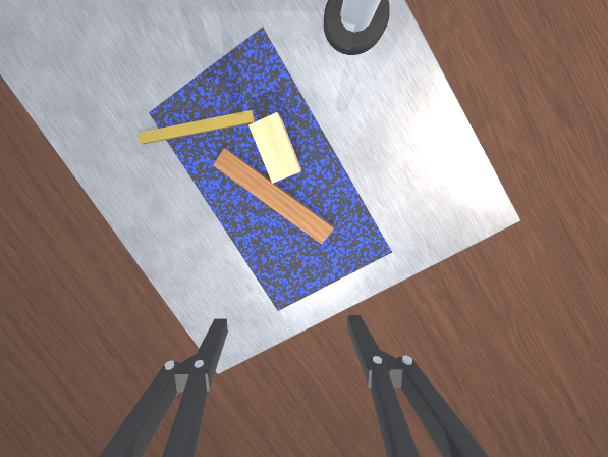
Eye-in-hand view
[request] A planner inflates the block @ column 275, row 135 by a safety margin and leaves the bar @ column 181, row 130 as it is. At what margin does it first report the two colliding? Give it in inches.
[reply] 0.5
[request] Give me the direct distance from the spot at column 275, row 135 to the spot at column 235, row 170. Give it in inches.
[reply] 3.9
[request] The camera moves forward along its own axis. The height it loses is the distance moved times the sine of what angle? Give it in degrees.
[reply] 76
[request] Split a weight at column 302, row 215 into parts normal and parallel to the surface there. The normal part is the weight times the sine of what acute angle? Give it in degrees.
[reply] 89
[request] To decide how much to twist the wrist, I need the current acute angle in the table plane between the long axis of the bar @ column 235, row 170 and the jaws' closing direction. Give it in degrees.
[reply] 38
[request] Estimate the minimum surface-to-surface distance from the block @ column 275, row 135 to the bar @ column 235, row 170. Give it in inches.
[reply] 0.3
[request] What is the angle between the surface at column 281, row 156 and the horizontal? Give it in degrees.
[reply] 0
